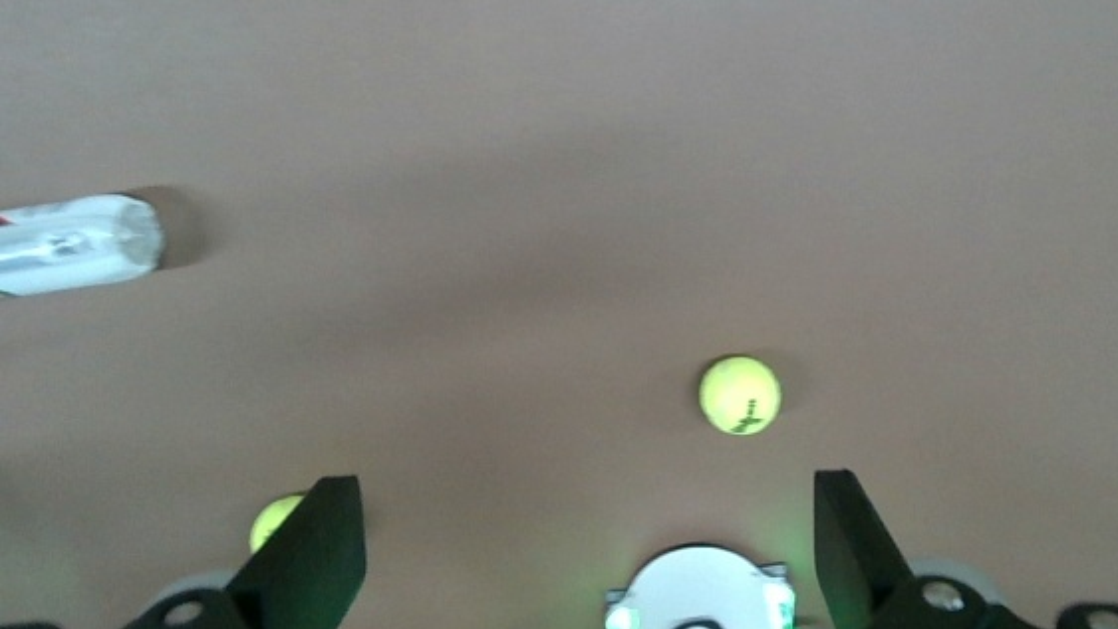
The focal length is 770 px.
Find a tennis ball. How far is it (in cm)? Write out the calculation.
Location: (739, 395)
Endpoints: (699, 394), (779, 394)
Apparent size = 779 - 699 = 80 px
True size ≈ 6.9 cm
Depth = focal length · true size / apparent size = 770 · 6.9 / 80 = 66.4 cm
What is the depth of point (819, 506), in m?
0.159
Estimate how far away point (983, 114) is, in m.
0.656
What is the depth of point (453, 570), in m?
0.777
